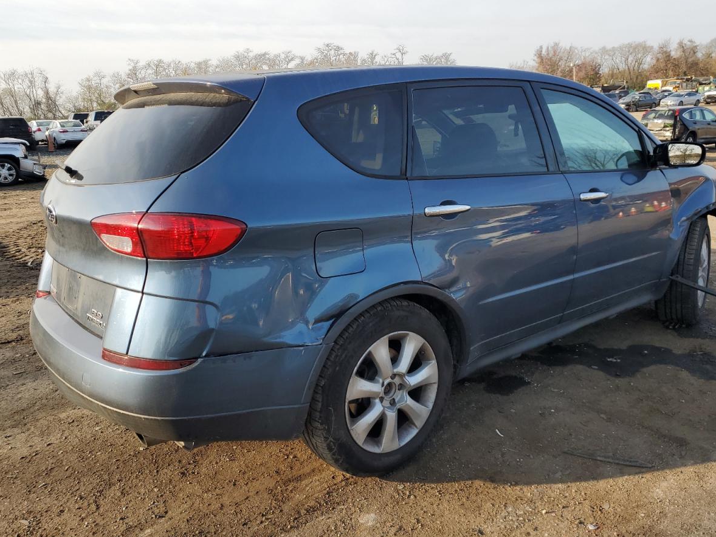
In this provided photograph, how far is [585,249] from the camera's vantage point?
3370mm

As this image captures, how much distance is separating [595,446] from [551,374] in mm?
826

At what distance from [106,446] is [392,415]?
1509 mm

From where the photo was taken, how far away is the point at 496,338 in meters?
3.09

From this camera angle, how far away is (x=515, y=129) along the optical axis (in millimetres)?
3185

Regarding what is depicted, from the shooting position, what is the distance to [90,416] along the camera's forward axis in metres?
3.30

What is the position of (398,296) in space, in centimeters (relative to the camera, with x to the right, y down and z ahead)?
(18, 12, 257)

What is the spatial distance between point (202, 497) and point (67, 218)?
134cm

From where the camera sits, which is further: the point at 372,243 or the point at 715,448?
the point at 715,448

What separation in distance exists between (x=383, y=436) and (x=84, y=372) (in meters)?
1.27

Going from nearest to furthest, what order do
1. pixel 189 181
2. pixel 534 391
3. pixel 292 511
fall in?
pixel 189 181 < pixel 292 511 < pixel 534 391

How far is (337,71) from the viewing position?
262 cm

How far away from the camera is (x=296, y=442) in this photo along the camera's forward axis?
3.07m

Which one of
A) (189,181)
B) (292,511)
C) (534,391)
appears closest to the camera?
(189,181)

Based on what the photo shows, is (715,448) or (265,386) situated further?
(715,448)

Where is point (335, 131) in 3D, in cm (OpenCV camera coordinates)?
(-9, -58, 247)

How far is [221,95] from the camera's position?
2.37 m

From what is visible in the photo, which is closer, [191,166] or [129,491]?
[191,166]

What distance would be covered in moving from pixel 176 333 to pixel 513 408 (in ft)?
6.67

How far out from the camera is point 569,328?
355cm

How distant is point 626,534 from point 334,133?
2.02 metres

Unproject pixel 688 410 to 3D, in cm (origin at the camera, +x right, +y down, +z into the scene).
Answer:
(185, 80, 324)

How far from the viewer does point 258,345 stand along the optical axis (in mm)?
2173
